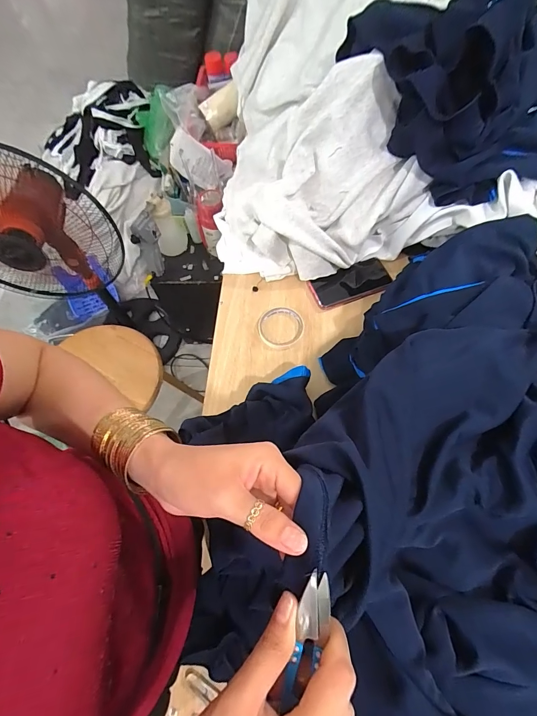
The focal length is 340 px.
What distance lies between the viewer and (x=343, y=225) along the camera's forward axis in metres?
0.65

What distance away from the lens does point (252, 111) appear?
0.87 m

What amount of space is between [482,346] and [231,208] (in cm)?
55.7

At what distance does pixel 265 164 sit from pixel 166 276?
0.53m

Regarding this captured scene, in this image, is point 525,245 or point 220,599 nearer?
point 220,599

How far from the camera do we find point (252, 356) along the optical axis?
2.101 ft

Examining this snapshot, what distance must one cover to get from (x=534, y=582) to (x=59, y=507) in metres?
0.47

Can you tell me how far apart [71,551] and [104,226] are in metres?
1.40

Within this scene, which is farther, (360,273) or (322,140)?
(360,273)

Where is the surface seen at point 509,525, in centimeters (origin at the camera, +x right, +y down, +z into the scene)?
(26.8, 18.7, 33.9)

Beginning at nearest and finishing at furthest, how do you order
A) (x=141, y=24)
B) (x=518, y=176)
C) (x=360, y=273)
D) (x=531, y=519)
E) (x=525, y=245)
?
1. (x=531, y=519)
2. (x=525, y=245)
3. (x=518, y=176)
4. (x=360, y=273)
5. (x=141, y=24)

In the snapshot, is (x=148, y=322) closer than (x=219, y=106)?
No

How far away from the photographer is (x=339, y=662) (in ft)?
0.54

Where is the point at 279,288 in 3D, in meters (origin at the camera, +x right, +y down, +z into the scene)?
(0.029, -0.138, 0.695)

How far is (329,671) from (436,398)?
0.28m

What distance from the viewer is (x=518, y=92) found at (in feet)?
1.77

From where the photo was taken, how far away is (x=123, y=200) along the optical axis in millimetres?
1482

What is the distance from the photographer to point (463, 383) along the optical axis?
1.187 ft

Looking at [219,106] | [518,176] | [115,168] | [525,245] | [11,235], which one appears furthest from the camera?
[115,168]

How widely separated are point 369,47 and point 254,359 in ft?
1.84

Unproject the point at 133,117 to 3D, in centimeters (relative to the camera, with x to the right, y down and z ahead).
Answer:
(-52.4, -95.2, 145.7)

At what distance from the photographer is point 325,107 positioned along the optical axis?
59.5 centimetres

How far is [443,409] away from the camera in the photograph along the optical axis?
35.6cm
